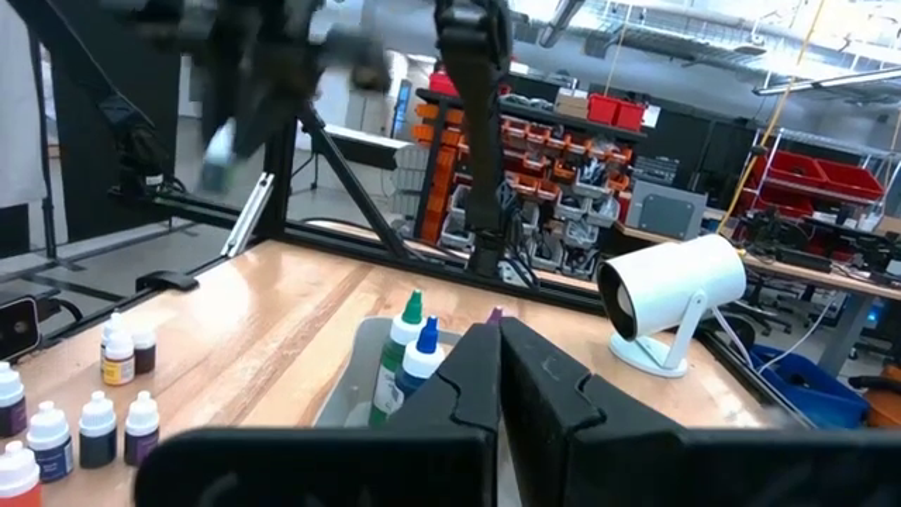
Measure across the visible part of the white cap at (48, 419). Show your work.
Physical span ≈ 2.6 cm
Edges: (48, 402), (48, 448)
Span in the image = 448 − 402 = 46 px
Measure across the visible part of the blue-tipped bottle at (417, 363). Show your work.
Physical span ≈ 5.7 cm
Edges: (394, 395), (439, 335)
Span in the image = √((439 − 394)² + (395 − 335)²) = 75 px
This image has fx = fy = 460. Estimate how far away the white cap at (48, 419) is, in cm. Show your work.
Depth = focal length × physical span ÷ span in the image = 460 × 2.6 ÷ 46 = 26.0 cm
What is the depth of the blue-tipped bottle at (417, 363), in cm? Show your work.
Depth = focal length × physical span ÷ span in the image = 460 × 5.7 ÷ 75 = 35.0 cm
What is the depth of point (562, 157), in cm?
218.3
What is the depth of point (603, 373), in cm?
54.8
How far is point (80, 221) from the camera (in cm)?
238.8
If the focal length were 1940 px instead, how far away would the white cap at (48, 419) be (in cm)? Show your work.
Depth = focal length × physical span ÷ span in the image = 1940 × 2.6 ÷ 46 = 109.7 cm
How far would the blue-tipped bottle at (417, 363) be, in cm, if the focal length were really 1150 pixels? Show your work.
Depth = focal length × physical span ÷ span in the image = 1150 × 5.7 ÷ 75 = 87.4 cm
